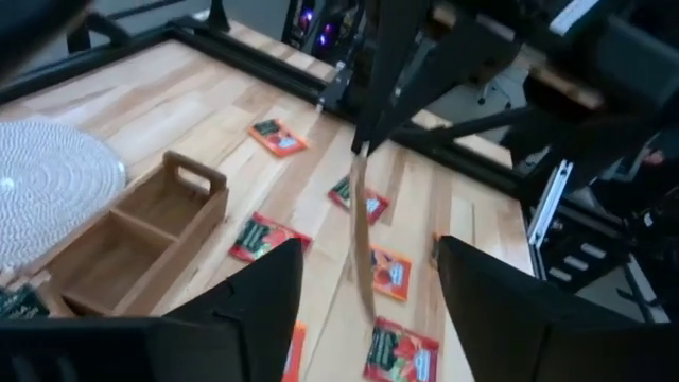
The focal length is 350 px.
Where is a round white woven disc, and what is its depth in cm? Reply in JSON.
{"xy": [62, 171], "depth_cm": 35.6}
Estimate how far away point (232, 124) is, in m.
0.517
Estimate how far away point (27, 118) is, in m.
0.398
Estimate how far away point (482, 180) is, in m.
0.637
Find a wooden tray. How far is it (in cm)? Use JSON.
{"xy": [117, 264], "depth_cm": 31.1}
